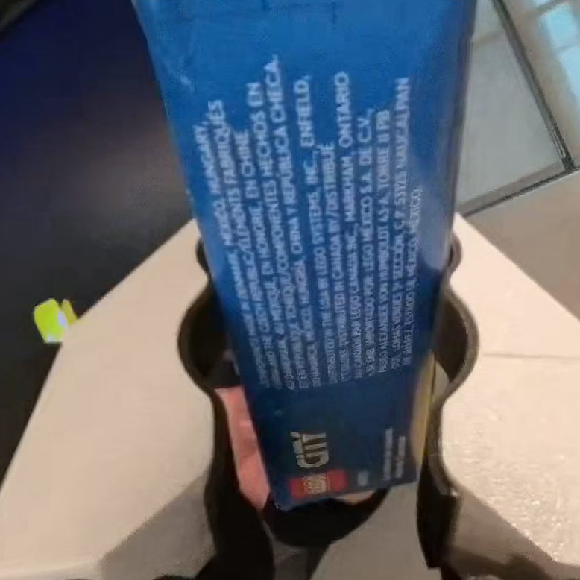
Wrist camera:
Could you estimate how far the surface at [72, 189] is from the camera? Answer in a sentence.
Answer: From the lens, the surface at [72, 189] is about 68.4 inches away.
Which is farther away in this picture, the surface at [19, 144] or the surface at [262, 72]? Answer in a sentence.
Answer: Depth comparison of the surface at [19, 144] and the surface at [262, 72]: the farther is the surface at [19, 144].
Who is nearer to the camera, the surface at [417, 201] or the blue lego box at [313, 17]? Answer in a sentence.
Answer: In this photo, of the surface at [417, 201] and the blue lego box at [313, 17], the one closer to the camera is the blue lego box at [313, 17].
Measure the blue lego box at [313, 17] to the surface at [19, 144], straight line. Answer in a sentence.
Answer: The vector from the blue lego box at [313, 17] to the surface at [19, 144] has a length of 75.8 inches.
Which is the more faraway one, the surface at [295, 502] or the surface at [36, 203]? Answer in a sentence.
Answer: Out of the surface at [295, 502] and the surface at [36, 203], the one further from the camera is the surface at [36, 203].
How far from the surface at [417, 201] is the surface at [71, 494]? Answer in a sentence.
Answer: The surface at [71, 494] and the surface at [417, 201] sit about 2.4 inches from each other.
